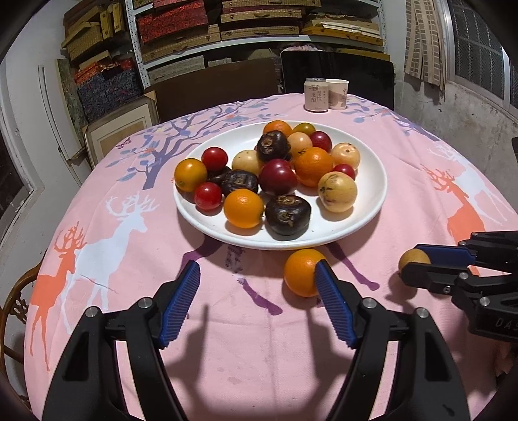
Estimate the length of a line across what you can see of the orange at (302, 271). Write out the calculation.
True size ~ 3.3 cm
Opposite edges: (297, 295), (308, 248)
Apparent size = sqrt((308 - 297)**2 + (295 - 248)**2) = 48 px
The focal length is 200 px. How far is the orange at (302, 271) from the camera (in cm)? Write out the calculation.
Distance = focal length * true size / apparent size = 200 * 3.3 / 48 = 13.8 cm
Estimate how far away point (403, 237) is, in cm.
16.2
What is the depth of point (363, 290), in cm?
13.8
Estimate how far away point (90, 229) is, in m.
0.222
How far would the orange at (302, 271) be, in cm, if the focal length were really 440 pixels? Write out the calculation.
Distance = focal length * true size / apparent size = 440 * 3.3 / 48 = 30.2 cm
